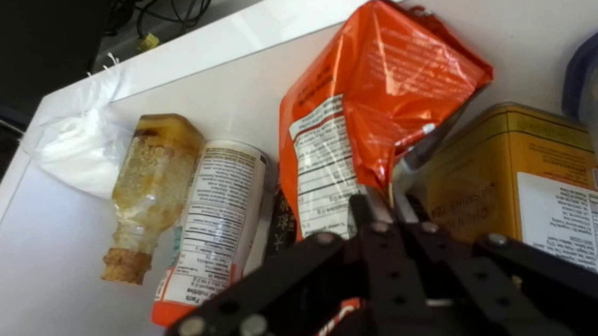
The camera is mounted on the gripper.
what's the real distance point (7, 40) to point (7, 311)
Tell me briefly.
The distance from point (7, 40) to point (7, 311) is 0.25 meters.
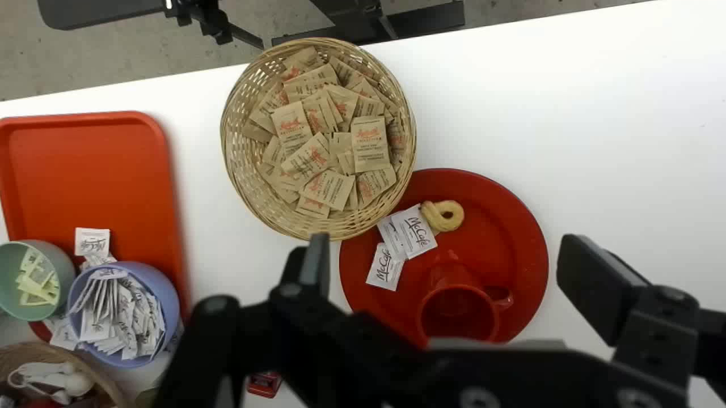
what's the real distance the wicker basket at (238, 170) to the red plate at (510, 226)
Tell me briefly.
The distance from the wicker basket at (238, 170) to the red plate at (510, 226) is 0.33 meters.
